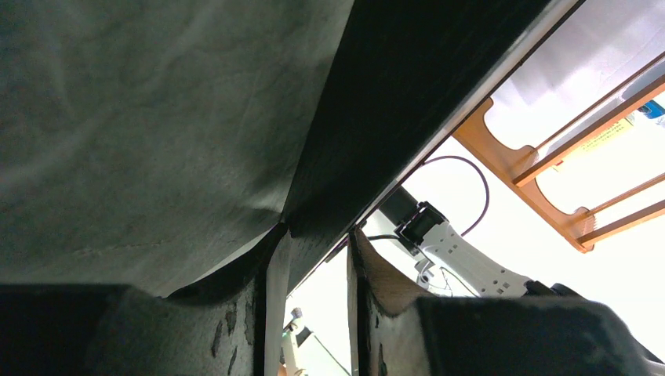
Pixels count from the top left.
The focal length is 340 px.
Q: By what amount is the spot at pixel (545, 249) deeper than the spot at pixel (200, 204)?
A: 758 millimetres
